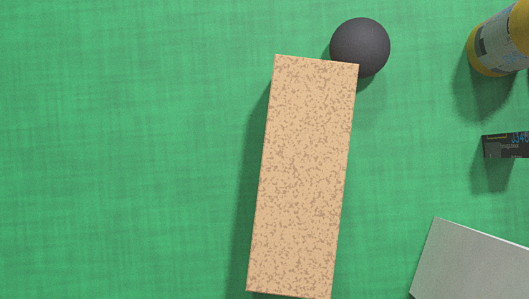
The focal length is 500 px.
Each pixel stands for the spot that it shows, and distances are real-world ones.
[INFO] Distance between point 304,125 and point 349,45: 7.9 cm
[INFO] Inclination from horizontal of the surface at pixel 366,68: 52 degrees
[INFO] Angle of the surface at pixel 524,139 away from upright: 0 degrees
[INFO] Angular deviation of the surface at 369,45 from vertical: 80 degrees
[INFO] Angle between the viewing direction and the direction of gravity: 1 degree
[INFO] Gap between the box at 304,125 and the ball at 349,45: 0.4 cm
